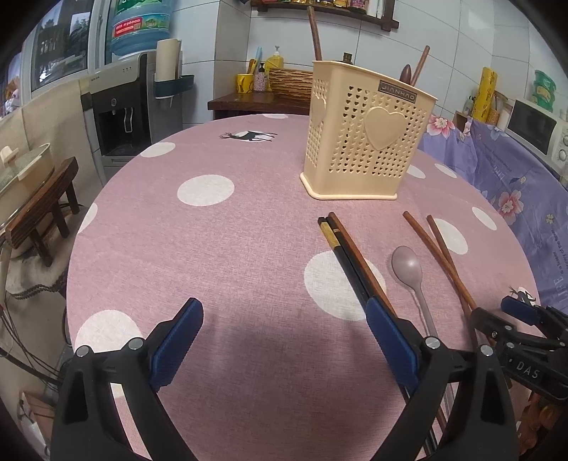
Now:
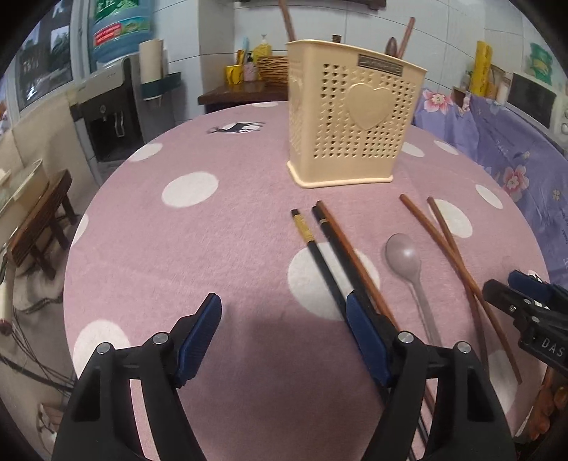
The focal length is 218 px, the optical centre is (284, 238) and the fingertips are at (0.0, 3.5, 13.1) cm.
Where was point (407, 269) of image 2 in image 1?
[410, 278]
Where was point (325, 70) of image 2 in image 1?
[349, 92]
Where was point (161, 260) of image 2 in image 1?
[178, 255]
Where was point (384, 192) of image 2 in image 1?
[389, 209]
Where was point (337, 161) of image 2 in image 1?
[349, 176]
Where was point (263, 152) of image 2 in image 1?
[276, 162]
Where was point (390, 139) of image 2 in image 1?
[398, 160]
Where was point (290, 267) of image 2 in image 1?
[305, 270]
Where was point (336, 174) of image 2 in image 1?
[347, 188]
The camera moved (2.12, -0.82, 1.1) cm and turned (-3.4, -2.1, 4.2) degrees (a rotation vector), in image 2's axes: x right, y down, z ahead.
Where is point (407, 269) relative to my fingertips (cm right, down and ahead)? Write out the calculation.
Match in image 1: (410, 278)
Lens distortion: too large to triangulate
Depth: about 15.5 cm
Right of the camera: about 9.9 cm
Down from the camera: about 2.6 cm
Offset = (right, down, depth) - fingertips = (9.9, 2.6, 15.5) - (0.0, 3.5, 13.1) = (9.9, -0.9, 2.4) cm
Is that point where the fingertips would close? no
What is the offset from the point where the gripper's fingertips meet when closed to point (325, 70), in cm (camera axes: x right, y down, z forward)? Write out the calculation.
Match in image 1: (349, 92)
Lens distortion: too large to triangulate
Depth: about 13.9 cm
Right of the camera: about 3.4 cm
Down from the camera: about -13.9 cm
Offset = (right, down, depth) - fingertips = (3.4, -13.9, 13.9) - (0.0, 3.5, 13.1) = (3.4, -17.4, 0.8) cm
Is that point where the fingertips would close? no
